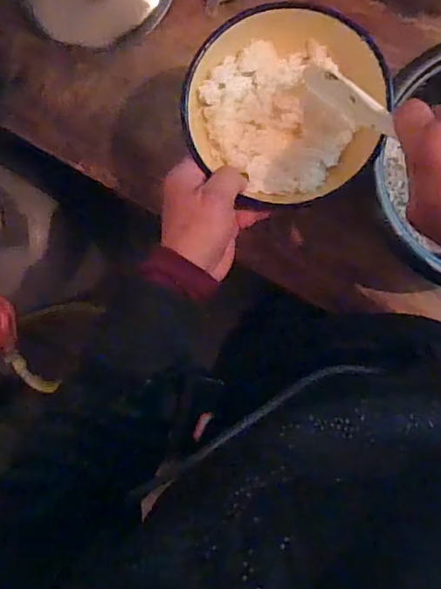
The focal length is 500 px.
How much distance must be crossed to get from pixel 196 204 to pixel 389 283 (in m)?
0.281

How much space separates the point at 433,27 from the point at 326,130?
25.0 cm

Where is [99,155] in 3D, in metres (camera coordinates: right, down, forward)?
(-0.153, -0.176, 0.599)

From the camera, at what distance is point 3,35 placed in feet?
1.942

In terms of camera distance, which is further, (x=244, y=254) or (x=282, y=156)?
(x=244, y=254)

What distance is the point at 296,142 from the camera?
44.0 cm

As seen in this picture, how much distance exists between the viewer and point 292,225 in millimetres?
572

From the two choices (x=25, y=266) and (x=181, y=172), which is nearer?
(x=181, y=172)

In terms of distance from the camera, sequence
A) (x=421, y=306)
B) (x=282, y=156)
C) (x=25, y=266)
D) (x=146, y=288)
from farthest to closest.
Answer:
1. (x=25, y=266)
2. (x=421, y=306)
3. (x=282, y=156)
4. (x=146, y=288)

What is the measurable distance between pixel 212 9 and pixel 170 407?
1.531 ft

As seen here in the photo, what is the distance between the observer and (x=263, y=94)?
0.434 m

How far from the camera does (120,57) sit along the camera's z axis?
0.598 m

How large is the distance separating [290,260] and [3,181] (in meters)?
0.500

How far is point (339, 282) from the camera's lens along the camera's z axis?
582 millimetres

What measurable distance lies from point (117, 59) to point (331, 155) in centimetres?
32.8

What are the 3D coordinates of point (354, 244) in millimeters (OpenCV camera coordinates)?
(151, -61, 573)

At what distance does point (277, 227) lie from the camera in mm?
572

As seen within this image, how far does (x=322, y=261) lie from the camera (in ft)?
1.905

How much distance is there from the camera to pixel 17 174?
2.587 ft

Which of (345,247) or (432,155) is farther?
(345,247)

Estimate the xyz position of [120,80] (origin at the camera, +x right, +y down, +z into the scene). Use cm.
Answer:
(-12.9, -27.4, 60.0)

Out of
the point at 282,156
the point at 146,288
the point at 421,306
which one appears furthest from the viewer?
the point at 421,306

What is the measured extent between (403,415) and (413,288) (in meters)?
0.304
